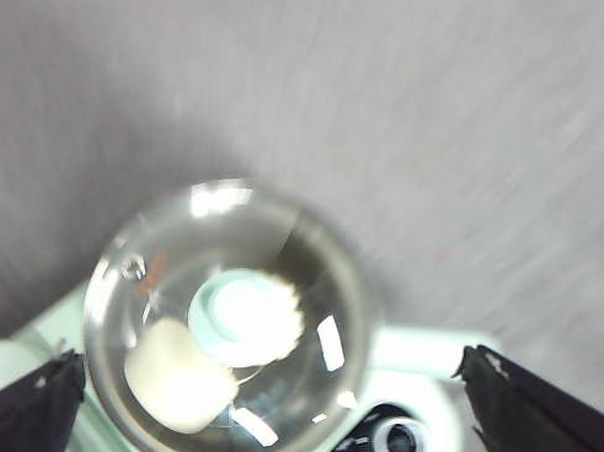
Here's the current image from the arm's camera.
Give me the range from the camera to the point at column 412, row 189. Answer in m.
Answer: 0.501 m
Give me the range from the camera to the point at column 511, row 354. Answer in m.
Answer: 0.469 m
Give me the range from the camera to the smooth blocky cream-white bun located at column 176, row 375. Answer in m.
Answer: 0.299 m
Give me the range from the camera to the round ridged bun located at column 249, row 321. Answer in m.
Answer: 0.255 m
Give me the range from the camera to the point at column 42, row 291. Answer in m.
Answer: 0.419 m
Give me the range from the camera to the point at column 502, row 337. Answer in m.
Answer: 0.473 m
